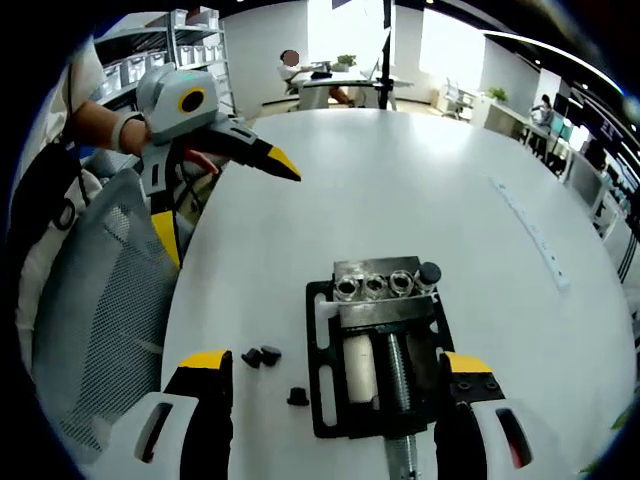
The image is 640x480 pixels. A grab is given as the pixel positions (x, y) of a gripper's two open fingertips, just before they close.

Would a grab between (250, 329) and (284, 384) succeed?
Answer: Yes

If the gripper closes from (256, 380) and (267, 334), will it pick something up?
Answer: Yes

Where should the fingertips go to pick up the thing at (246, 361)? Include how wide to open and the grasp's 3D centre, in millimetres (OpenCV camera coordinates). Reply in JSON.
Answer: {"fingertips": [[257, 338], [269, 378]], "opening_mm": 40, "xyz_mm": [-61, 96, 174]}

